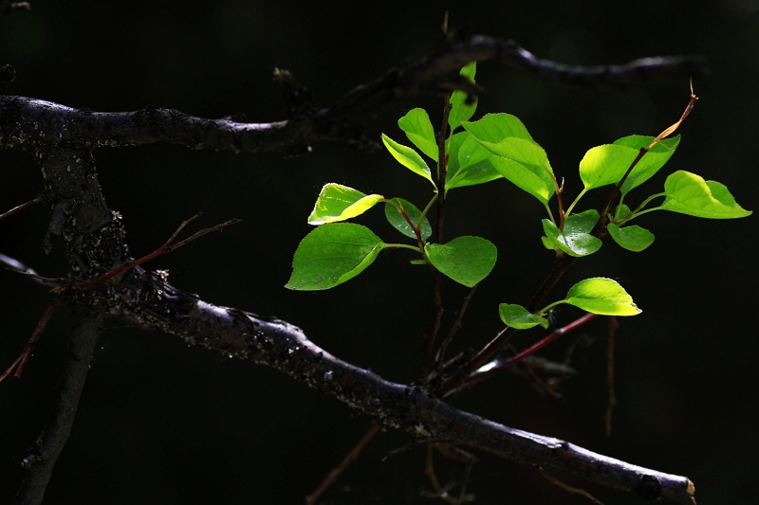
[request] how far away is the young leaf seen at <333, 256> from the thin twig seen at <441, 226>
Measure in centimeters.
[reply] 4.5 centimetres.
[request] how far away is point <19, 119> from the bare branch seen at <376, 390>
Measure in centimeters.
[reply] 17.5 centimetres.
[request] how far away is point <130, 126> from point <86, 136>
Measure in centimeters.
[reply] 2.1 centimetres.
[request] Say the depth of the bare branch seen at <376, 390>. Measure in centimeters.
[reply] 35.0 centimetres.
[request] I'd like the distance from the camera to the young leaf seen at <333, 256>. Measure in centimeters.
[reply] 30.6 centimetres.
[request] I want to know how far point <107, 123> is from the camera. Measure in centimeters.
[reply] 29.8 centimetres.
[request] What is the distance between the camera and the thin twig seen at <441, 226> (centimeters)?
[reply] 32.0 centimetres.
